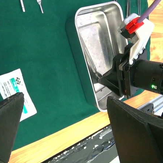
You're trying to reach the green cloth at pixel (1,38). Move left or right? Left.
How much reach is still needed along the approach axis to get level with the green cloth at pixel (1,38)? 124 millimetres.
